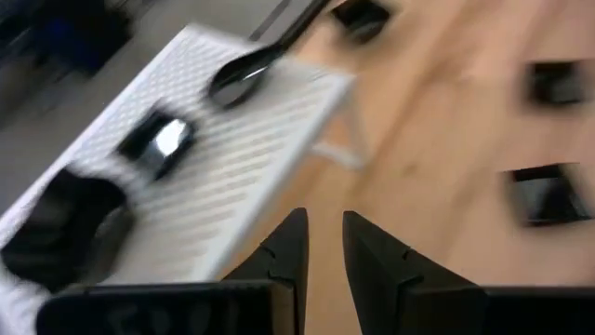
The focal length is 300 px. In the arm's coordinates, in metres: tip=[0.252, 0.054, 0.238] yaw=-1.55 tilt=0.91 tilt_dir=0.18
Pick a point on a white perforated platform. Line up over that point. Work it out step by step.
White perforated platform: pixel (199, 208)
Spot straight below the gripper: (357, 306)
Offset right in the picture ≈ -0.109 m
Offset up in the picture ≈ 0.054 m
Picture right, in the arm's axes = (cos(yaw), sin(yaw)) = (cos(-1.55), sin(-1.55)) = (0.021, -1.000)
Picture up, in the arm's axes = (-sin(yaw), cos(yaw)) = (1.000, 0.021)
Move = offset right * picture right + offset up * picture up = -0.109 * (0.021, -1.000) + 0.054 * (1.000, 0.021) = (0.052, 0.110) m
Target = tip + move = (0.252, 0.054) + (0.052, 0.110) = (0.304, 0.164) m
Length of the move = sqrt(0.052^2 + 0.110^2) = 0.122 m
Lined up before moving (within 0.02 m)? 0.122 >= 0.02, so no
